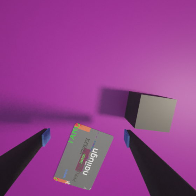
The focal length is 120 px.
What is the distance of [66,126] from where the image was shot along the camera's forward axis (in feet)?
0.513

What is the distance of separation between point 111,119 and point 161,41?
114 mm

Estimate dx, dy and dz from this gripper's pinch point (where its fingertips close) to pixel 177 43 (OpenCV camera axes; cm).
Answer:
(10.9, -10.3, 2.6)

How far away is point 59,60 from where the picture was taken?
0.144 metres

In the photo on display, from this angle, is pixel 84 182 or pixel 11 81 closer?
pixel 11 81

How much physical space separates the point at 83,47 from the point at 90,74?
32 mm

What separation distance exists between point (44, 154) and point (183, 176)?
0.201m

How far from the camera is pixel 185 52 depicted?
0.501ft

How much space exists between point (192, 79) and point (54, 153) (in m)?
0.205

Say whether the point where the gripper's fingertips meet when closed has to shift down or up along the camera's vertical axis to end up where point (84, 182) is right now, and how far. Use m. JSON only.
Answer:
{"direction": "down", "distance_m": 0.081}

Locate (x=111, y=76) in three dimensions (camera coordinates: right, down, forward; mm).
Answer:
(17, -26, 151)

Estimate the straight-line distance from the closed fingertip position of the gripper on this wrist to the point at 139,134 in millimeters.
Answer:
79

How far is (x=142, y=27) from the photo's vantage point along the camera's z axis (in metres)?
0.145

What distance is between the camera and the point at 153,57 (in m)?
0.151

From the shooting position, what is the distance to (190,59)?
6.08 inches

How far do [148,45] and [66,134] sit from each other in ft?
0.496

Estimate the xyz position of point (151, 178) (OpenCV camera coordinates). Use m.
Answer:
(0.028, 0.042, 0.065)

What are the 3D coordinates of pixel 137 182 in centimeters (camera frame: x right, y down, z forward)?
(5.6, 12.1, 17.5)

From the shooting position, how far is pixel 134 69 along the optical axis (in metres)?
0.152

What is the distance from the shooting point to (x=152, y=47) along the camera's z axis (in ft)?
0.489

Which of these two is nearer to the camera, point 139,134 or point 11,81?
point 11,81

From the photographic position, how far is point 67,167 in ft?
0.537

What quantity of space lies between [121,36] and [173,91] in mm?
96

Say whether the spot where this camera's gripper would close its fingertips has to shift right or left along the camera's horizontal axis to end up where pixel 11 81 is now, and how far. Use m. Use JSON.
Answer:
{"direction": "left", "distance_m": 0.091}
